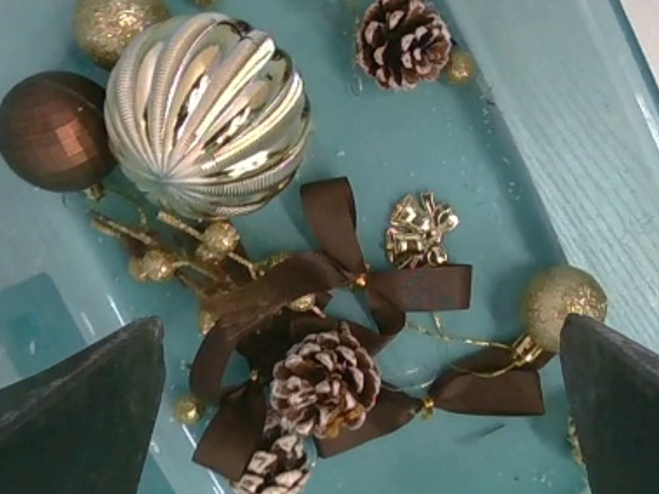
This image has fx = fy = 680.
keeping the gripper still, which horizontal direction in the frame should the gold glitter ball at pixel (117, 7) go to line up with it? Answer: right
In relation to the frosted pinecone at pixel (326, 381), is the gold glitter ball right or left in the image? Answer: left
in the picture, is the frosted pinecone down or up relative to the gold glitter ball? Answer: down
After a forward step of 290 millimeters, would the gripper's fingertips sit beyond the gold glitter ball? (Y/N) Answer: Y
